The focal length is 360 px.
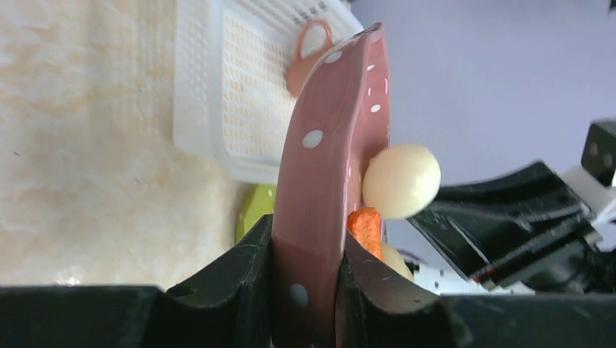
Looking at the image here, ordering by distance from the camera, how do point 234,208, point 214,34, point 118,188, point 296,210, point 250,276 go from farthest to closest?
point 234,208
point 118,188
point 214,34
point 296,210
point 250,276

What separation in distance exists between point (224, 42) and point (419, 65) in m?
0.507

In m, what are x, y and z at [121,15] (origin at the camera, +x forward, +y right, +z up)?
(0.332, -0.177, 0.150)

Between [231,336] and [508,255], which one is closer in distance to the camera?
[231,336]

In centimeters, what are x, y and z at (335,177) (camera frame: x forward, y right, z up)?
(10.4, 0.8, -0.1)

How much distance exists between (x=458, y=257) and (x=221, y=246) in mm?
265

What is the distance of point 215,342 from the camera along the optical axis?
5.1cm

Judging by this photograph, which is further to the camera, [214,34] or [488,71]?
[488,71]

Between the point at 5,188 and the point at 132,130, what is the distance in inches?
4.45

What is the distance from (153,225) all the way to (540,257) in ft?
1.109

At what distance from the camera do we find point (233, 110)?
44.9 centimetres

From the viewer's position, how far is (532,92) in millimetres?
699

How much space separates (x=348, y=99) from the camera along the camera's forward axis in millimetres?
114

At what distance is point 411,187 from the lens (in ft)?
0.769

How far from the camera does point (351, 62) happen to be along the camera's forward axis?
0.402ft

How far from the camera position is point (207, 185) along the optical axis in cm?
41.1

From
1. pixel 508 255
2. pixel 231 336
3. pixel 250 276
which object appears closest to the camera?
pixel 231 336

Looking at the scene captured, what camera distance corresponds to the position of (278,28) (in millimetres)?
517

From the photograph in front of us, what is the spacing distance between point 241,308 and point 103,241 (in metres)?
0.292

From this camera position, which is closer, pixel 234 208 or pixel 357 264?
pixel 357 264

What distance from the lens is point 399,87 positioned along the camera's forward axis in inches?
32.63

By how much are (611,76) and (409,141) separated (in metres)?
0.372

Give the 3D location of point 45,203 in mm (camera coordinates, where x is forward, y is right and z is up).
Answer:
(268, -204, -23)
